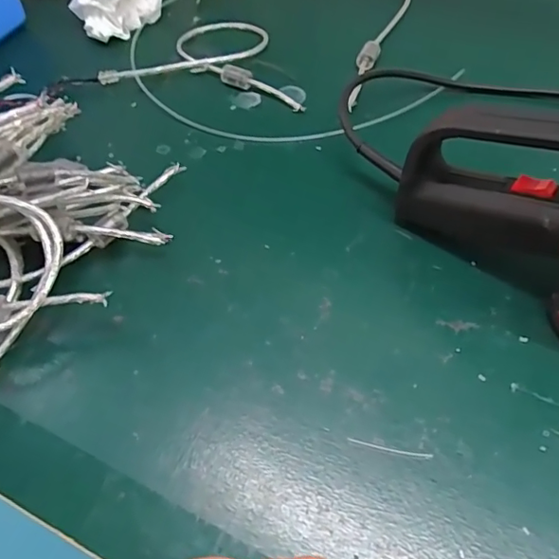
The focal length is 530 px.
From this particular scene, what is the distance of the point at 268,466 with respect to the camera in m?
0.283

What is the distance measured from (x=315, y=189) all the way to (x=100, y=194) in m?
0.153

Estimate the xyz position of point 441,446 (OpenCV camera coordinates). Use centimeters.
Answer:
(8.8, 9.1, 28.7)

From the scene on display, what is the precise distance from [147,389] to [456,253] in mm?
218

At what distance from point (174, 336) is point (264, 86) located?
24.7 centimetres

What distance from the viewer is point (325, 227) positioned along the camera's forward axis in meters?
0.377

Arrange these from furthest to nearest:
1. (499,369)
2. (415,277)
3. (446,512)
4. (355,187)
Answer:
(355,187), (415,277), (499,369), (446,512)

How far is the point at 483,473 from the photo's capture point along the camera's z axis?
10.96 inches

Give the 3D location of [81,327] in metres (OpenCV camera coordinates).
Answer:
(-0.130, 0.031, 0.345)

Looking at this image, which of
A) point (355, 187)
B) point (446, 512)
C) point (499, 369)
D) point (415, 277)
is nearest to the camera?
point (446, 512)

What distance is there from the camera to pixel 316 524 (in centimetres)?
26.7

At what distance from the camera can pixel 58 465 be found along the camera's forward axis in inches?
11.31

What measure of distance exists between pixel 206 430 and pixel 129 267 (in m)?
0.133

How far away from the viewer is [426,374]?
310mm

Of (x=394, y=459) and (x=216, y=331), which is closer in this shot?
(x=394, y=459)

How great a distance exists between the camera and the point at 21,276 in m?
0.338

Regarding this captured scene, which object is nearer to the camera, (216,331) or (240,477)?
(240,477)

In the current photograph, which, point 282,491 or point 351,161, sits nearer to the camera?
point 282,491

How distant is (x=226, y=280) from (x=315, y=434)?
0.386 ft

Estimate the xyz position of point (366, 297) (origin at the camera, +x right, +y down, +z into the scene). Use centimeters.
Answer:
(5.6, 1.1, 34.4)

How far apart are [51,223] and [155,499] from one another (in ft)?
0.558

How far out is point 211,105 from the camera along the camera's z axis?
1.495ft

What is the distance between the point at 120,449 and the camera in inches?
11.40
